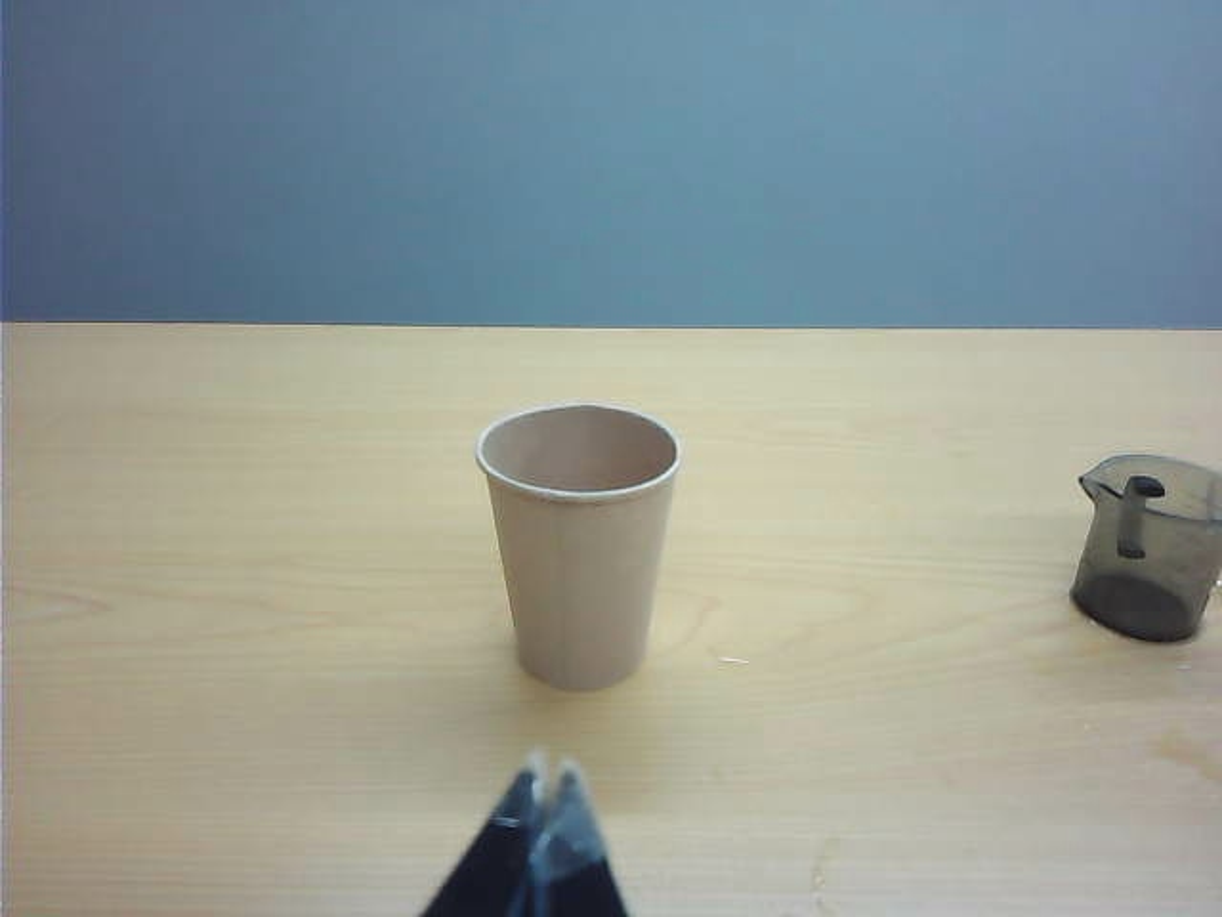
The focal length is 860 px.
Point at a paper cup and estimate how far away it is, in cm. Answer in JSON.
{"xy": [577, 543], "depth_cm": 29.6}
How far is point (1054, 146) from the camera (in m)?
0.67
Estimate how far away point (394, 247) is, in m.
0.69
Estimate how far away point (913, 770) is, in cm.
30.3
